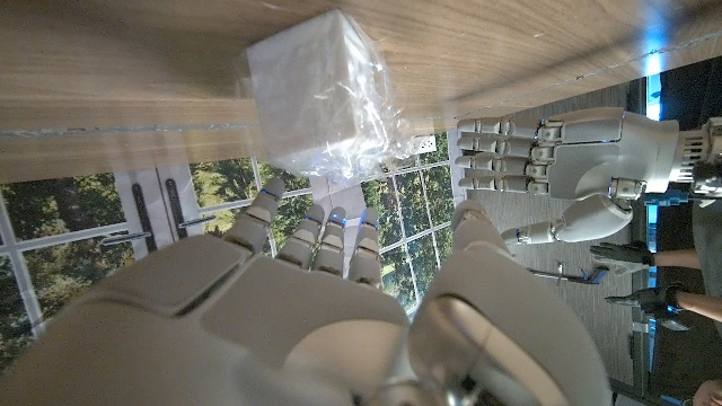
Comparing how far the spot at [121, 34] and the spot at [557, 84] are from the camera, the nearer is the spot at [121, 34].
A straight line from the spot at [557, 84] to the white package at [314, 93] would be 0.412 metres long.
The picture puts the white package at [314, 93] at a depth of 0.116 metres.
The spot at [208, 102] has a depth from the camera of 0.188 metres.
